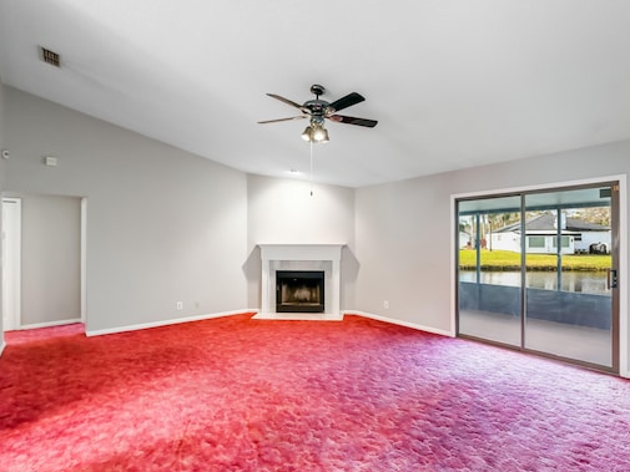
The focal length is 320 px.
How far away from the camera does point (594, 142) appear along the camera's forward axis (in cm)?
335

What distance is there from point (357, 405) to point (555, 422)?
155 cm

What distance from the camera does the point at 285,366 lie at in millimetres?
3638

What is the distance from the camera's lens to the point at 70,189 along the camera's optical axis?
4.87 metres

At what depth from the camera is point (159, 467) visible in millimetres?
2024

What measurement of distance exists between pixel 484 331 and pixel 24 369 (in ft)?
19.5

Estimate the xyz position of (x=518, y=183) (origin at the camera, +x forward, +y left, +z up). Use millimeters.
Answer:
(4052, -2637, 677)

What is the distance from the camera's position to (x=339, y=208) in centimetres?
643

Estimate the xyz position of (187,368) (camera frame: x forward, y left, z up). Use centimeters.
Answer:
(365, 141, -147)

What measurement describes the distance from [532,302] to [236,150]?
20.6 ft

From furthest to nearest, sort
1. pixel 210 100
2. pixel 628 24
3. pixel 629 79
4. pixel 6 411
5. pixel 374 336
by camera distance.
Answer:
pixel 374 336, pixel 210 100, pixel 6 411, pixel 629 79, pixel 628 24

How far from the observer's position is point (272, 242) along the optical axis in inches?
252

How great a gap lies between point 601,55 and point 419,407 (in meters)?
2.97

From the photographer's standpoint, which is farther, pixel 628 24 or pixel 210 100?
pixel 210 100

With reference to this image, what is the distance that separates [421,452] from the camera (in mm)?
2109

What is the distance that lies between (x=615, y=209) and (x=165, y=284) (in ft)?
20.7

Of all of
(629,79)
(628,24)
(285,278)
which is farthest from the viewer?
(285,278)

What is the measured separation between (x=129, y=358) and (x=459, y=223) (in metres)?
4.80

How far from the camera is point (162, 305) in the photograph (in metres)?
5.56

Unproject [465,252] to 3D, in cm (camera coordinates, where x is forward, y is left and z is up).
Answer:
(496, -238, -26)

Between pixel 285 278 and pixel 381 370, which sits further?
pixel 285 278

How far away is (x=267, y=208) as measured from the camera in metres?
6.48
